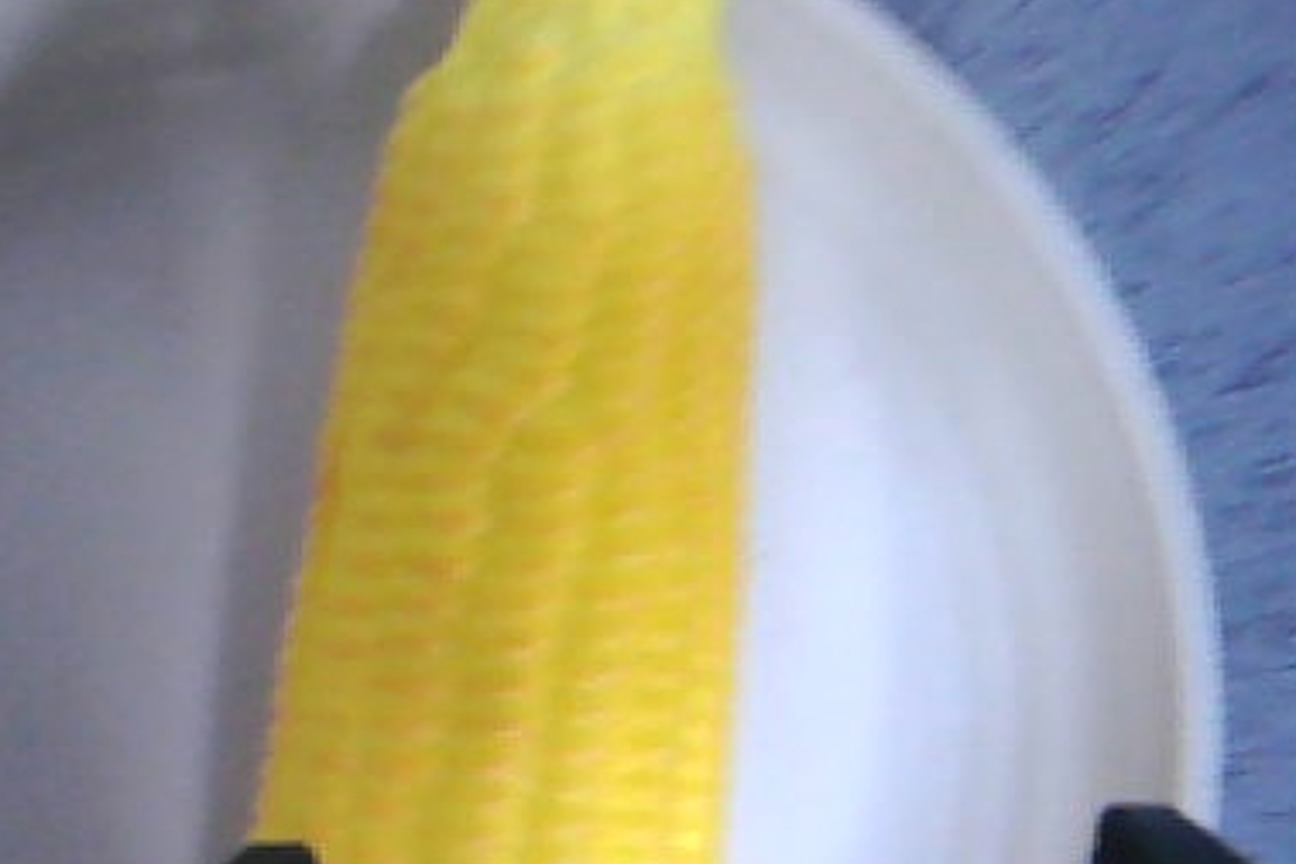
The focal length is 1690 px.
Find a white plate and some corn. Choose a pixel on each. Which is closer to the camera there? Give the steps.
White plate: at (5, 162), depth ≈ 18.8 cm
Corn: at (509, 653), depth ≈ 16.3 cm
Depths: 16.3 < 18.8
Closer: corn
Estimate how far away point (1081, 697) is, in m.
0.205
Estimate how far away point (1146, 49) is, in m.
0.226
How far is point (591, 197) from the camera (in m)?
0.166
